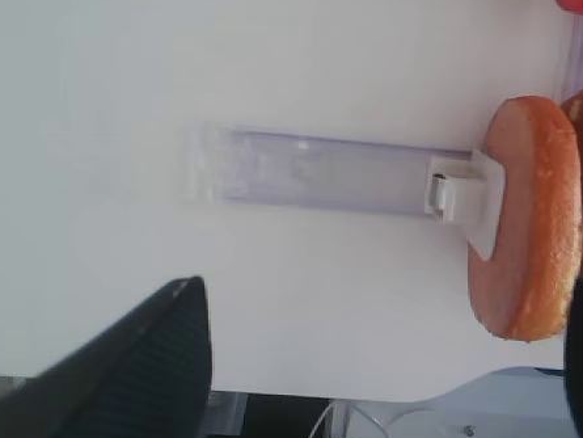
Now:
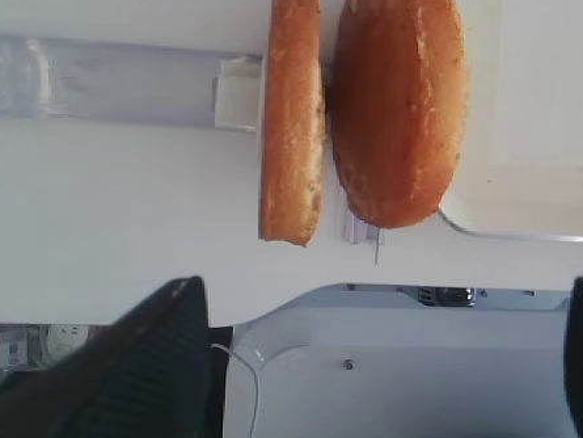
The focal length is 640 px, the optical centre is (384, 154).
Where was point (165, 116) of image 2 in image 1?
[376, 204]
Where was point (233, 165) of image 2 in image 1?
[432, 251]
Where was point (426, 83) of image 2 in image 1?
out of view
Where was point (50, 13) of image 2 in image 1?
[286, 112]
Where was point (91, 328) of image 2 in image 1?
[291, 397]
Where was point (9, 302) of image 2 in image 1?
[225, 369]
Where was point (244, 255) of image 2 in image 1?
[435, 335]
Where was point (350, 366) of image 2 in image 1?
[470, 433]
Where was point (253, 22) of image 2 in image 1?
[460, 121]
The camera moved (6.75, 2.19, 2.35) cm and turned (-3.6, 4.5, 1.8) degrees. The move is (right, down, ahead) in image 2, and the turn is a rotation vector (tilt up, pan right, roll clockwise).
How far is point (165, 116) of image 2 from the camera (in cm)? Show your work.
In image 1: (376, 204)
Lens distortion: small
With the camera's turn undone = (376, 204) rotated by (3.6, -4.5, -1.8) degrees = (327, 165)
Disparity in x = 327 - 165 = 162 px
Pixels from centre = 327 - 384 = -57 px
Depth = (focal length * move right - pixels from centre * move ahead) / disparity = (640 * 6.75 - (-57) * 2.35) / 162 = (4320 - (-133.95)) / 162 = 4453.95 / 162 = 27.5 cm
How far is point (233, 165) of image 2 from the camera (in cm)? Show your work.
In image 1: (432, 251)
Lens distortion: small
With the camera's turn undone = (432, 251) rotated by (3.6, -4.5, -1.8) degrees = (384, 209)
Disparity in x = 384 - 233 = 151 px
Pixels from centre = 384 - 384 = 0 px
Depth = (focal length * move right - pixels from centre * move ahead) / disparity = (640 * 6.75 - 0 * 2.35) / 151 = (4320 - 0) / 151 = 4320 / 151 = 28.6 cm
